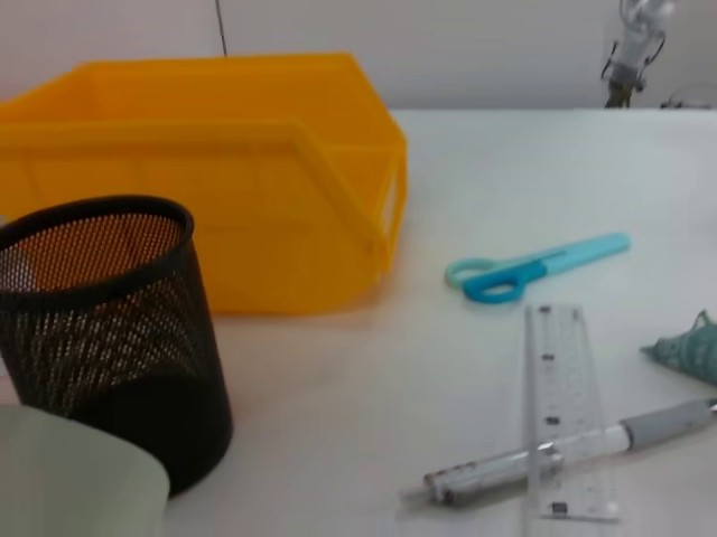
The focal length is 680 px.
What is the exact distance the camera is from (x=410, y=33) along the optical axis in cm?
71.5

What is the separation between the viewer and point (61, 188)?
0.358m

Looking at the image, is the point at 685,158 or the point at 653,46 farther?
the point at 653,46

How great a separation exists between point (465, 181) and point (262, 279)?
229 millimetres

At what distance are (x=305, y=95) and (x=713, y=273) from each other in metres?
0.266

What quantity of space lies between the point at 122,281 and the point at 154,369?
0.136 feet

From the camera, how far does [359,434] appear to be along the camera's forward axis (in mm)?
301

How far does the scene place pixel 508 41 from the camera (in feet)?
2.294

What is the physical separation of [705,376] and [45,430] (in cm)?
27.3

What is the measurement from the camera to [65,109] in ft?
1.414

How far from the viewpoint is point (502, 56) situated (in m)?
0.707

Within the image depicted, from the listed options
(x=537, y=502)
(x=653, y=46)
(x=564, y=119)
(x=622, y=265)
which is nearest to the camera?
(x=537, y=502)

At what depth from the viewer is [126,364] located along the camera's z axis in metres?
0.247

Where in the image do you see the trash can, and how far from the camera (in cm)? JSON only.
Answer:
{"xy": [168, 380], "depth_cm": 25.9}

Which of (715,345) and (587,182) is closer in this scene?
(715,345)

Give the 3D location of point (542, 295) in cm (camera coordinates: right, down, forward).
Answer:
(10.8, 1.4, 38.7)

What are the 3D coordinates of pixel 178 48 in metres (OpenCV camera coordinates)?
(-0.183, -0.238, 0.732)

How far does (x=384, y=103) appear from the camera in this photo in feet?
2.480
